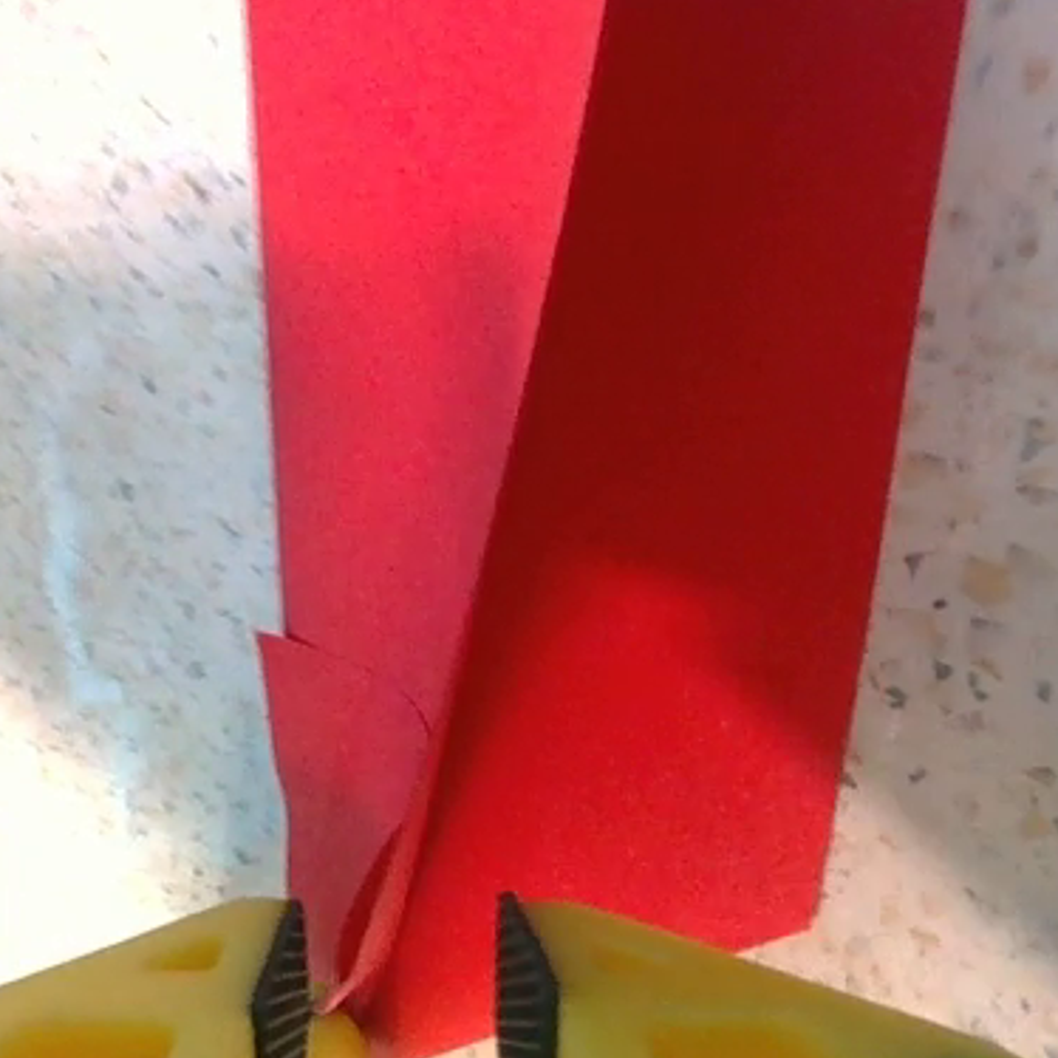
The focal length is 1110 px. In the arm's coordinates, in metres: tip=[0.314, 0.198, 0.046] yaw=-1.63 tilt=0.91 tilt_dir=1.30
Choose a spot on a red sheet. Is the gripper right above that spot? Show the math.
Red sheet: at (598, 145)
Spot straight below the gripper: (688, 800)
Offset right in the image ≈ -0.015 m
Offset up in the image ≈ 0.065 m
Image right, in the arm's axes = (cos(yaw), sin(yaw)) = (cos(-1.63), sin(-1.63)) = (-0.059, -0.998)
Image up, in the arm's axes = (-sin(yaw), cos(yaw)) = (0.998, -0.059)
Move = offset right × image right + offset up × image up = -0.015 × (-0.059, -0.998) + 0.065 × (0.998, -0.059) = (0.066, 0.011) m
Target = tip + move = (0.314, 0.198) + (0.066, 0.011) = (0.380, 0.209) m
Distance to move = √(0.066² + 0.011²) = 0.067 m
Lined up (within 0.02 m)? 0.067 ≥ 0.02, so no
